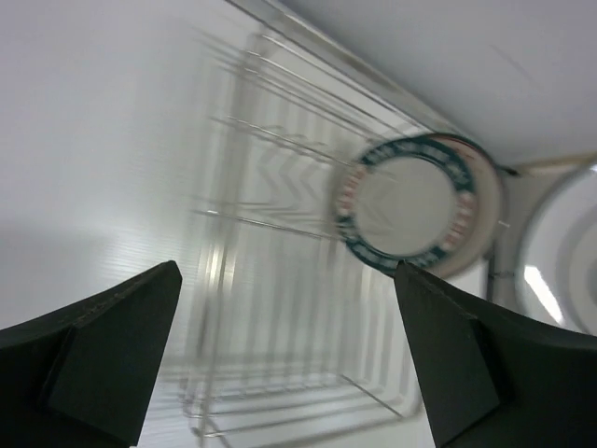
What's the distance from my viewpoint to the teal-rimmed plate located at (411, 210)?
46.8 cm
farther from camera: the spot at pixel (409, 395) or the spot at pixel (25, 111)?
The spot at pixel (409, 395)
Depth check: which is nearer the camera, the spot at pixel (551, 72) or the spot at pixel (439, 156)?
The spot at pixel (439, 156)
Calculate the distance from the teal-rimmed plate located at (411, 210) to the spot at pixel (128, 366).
41.4 cm
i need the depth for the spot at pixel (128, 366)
10.6 cm
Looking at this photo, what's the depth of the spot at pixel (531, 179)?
98.2 cm
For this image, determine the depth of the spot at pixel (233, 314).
42.0 cm
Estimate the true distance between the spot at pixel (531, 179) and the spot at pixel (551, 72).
47.6 cm
